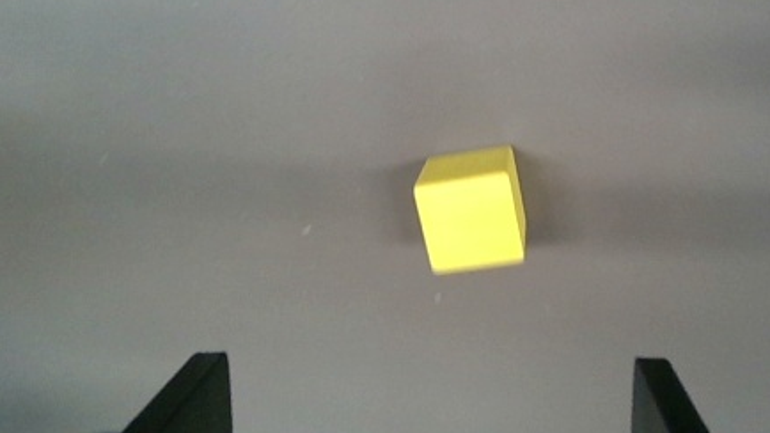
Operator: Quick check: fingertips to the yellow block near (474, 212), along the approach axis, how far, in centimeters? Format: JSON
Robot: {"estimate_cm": 19.2}
